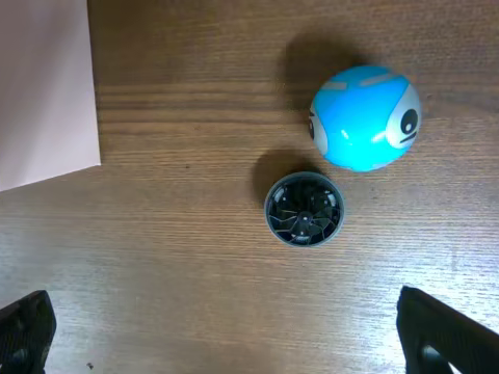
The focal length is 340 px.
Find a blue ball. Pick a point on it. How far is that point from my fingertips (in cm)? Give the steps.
Where the fingertips would meet: pixel (215, 309), depth ~ 9.5 cm
Blue ball: pixel (366, 119), depth ~ 17.5 cm
Forward = object depth - fingertip depth = 17.5 - 9.5 = 8.0 cm
Right of the fingertips ~ 7.8 cm
Down from the fingertips ~ -6.9 cm
Straight-line distance = sqrt(forward**2 + right**2 + down**2) = sqrt(8.0**2 + 7.8**2 + (-6.9)**2) = 13.1 cm
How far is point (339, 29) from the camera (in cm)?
22.0
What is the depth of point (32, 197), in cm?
28.8
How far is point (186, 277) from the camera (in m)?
0.277
